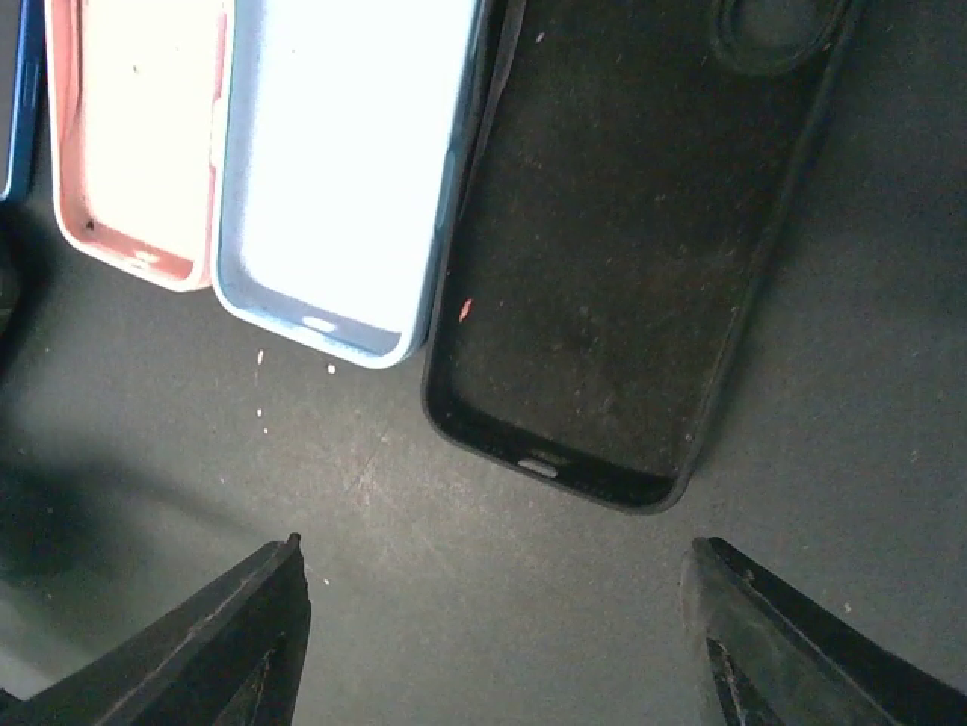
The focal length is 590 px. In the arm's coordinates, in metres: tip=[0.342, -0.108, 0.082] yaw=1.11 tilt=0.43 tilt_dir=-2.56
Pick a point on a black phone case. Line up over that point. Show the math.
Black phone case: pixel (642, 155)
Where the gripper would land: (591, 427)
Offset right in the picture ≈ 0.010 m
Offset up in the picture ≈ 0.069 m
Picture right, in the arm's axes = (cos(yaw), sin(yaw)) = (cos(1.11), sin(1.11)) = (0.445, 0.896)
Picture up, in the arm's axes = (-sin(yaw), cos(yaw)) = (-0.896, 0.445)
Move = offset right × picture right + offset up × picture up = 0.010 × (0.445, 0.896) + 0.069 × (-0.896, 0.445) = (-0.057, 0.040) m
Target = tip + move = (0.342, -0.108) + (-0.057, 0.040) = (0.285, -0.068) m
Length of the move = √((-0.057)² + 0.040²) = 0.070 m
Lined up before the move (within 0.02 m)? 0.070 ≥ 0.02, so no
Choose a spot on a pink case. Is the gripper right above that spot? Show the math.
Pink case: pixel (139, 68)
Where the gripper would land: (591, 427)
Offset right in the picture ≈ -0.150 m
Offset up in the picture ≈ 0.105 m
Picture right, in the arm's axes = (cos(yaw), sin(yaw)) = (cos(1.11), sin(1.11)) = (0.445, 0.896)
Picture up, in the arm's axes = (-sin(yaw), cos(yaw)) = (-0.896, 0.445)
Move = offset right × picture right + offset up × picture up = -0.150 × (0.445, 0.896) + 0.105 × (-0.896, 0.445) = (-0.161, -0.088) m
Target = tip + move = (0.342, -0.108) + (-0.161, -0.088) = (0.181, -0.196) m
Length of the move = √((-0.161)² + (-0.088)²) = 0.183 m
Lined up (within 0.02 m)? 0.183 ≥ 0.02, so no
